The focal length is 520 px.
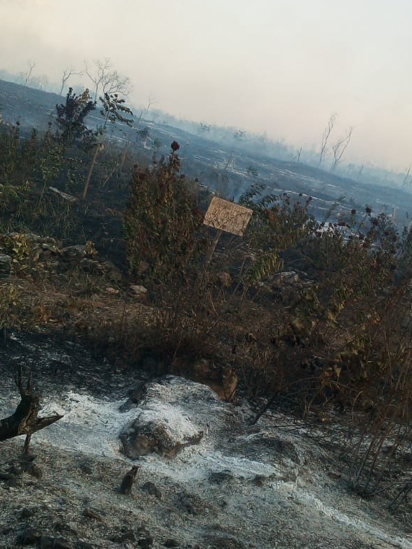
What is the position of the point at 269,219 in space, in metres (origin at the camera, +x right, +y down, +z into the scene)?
(1.21, -1.04, 9.85)

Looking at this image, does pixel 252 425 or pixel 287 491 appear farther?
pixel 252 425

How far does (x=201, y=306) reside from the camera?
5010mm

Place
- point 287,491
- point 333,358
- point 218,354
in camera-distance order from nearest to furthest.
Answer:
point 287,491 → point 333,358 → point 218,354

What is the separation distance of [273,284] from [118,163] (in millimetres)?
14047

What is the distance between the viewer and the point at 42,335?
4.92m

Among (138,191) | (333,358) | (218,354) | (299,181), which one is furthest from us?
(299,181)

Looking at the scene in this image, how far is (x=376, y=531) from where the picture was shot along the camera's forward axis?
2.92m

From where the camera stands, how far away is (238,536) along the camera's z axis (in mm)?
2542

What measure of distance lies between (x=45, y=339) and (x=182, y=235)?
1696 mm

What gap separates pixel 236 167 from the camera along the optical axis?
70.1m

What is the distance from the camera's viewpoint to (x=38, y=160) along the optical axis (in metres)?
14.3

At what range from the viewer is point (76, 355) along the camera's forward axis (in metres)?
4.70

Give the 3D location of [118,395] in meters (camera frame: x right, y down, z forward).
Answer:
(-0.69, 0.97, 4.15)

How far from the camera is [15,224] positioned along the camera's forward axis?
9.44 metres

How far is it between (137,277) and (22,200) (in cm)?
420

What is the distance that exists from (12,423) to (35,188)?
1131cm

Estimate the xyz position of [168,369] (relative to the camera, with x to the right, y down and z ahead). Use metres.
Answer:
(-0.34, 0.88, 4.76)

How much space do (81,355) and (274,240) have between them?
7.29 meters

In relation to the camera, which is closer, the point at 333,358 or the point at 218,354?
the point at 333,358

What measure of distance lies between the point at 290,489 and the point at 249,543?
77 cm

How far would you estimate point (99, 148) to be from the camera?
18.6 meters

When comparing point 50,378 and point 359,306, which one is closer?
point 50,378
